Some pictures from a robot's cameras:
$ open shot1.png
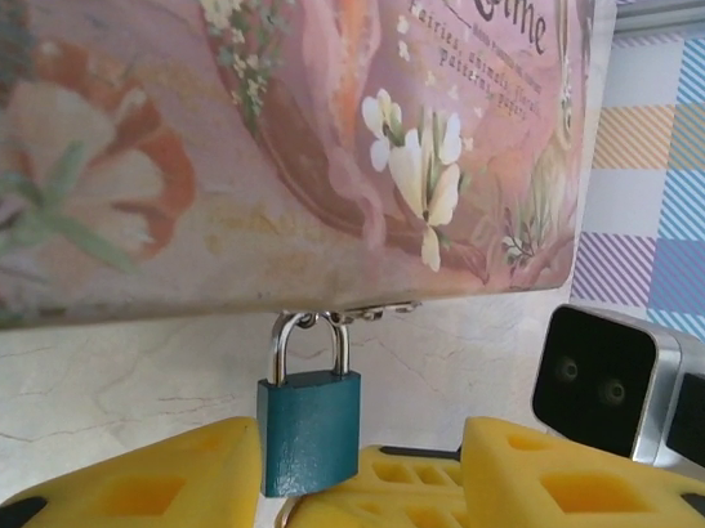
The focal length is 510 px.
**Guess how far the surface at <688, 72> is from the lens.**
24.7 inches

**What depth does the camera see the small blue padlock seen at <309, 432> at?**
4.3 inches

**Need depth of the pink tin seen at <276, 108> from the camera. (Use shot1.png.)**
2.6 inches

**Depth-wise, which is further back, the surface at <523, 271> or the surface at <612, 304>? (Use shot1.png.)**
the surface at <612, 304>

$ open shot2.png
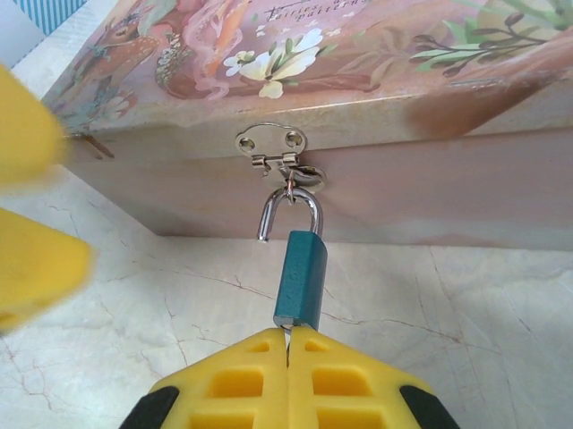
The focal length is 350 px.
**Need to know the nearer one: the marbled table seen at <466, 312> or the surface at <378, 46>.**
the surface at <378, 46>

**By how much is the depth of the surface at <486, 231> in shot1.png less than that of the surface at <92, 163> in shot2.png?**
1.0 inches

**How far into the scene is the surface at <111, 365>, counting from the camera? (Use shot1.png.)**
5.6 inches

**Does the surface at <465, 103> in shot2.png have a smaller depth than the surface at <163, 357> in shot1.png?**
yes

